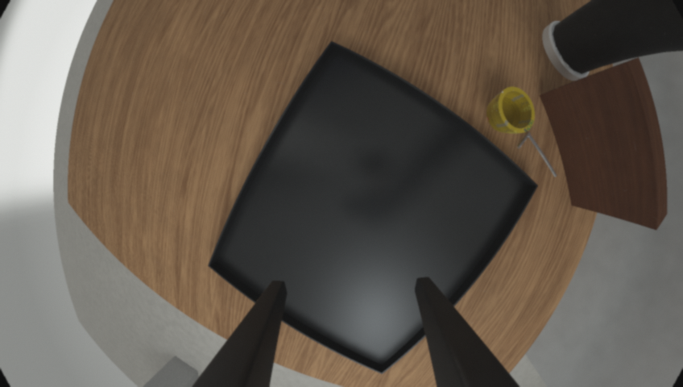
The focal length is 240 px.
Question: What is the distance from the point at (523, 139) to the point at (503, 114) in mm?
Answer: 41

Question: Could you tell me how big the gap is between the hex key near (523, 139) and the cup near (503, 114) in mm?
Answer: 19

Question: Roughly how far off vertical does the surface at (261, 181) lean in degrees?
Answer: 90

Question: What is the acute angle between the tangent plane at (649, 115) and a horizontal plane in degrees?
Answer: 2

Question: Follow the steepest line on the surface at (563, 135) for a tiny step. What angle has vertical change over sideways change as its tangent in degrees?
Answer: 90

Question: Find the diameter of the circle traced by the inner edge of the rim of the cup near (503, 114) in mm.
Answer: 40

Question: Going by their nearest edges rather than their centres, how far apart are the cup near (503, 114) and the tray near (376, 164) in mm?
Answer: 19

